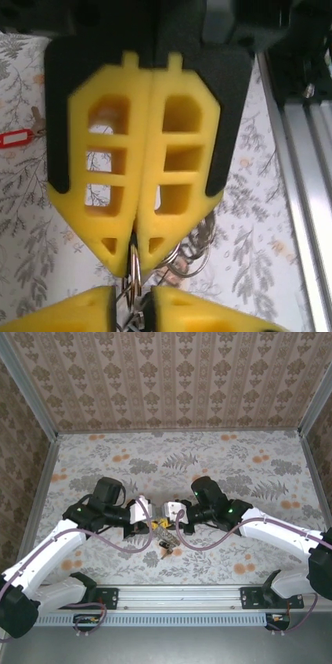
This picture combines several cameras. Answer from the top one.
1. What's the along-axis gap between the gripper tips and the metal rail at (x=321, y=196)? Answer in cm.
Approximately 20.7cm
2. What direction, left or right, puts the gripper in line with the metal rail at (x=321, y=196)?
Right
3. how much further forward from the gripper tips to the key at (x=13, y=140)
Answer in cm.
Approximately 28.8cm
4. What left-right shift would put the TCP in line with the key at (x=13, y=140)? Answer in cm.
14.2cm to the left
